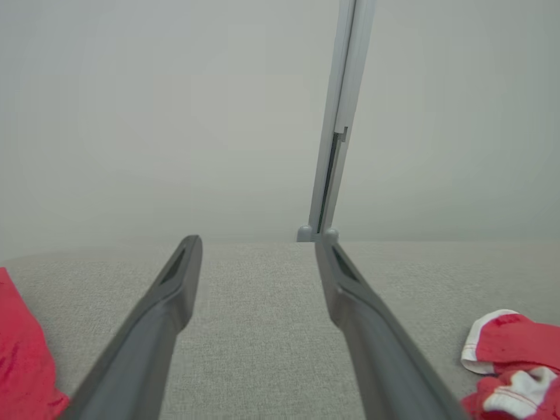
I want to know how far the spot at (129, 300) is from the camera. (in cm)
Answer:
30 cm
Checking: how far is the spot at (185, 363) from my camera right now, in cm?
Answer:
23 cm
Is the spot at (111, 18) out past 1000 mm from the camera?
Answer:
no
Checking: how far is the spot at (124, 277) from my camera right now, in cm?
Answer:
34 cm
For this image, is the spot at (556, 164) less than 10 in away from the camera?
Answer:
no
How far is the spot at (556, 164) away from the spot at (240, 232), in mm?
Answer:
880 mm
